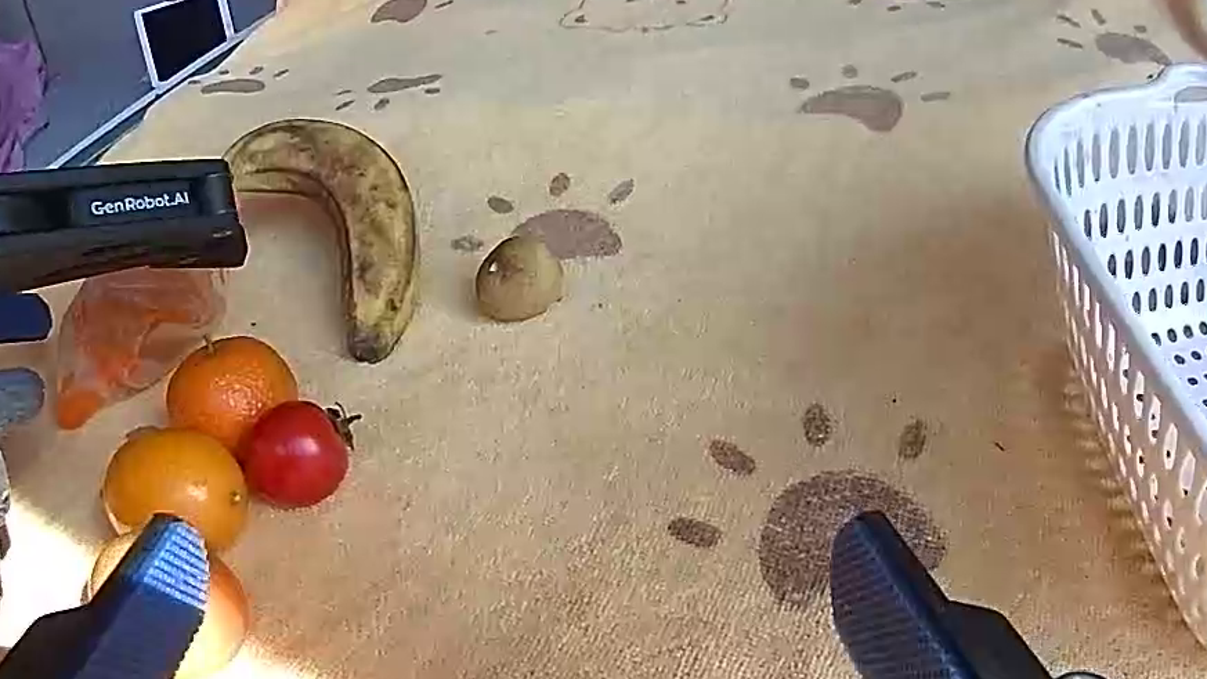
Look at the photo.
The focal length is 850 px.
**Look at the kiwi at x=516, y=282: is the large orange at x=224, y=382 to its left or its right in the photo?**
Left

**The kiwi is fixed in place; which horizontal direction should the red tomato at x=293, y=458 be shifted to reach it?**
Right

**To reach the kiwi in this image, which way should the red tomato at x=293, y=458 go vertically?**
Up

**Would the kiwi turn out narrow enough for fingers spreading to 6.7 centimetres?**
Yes

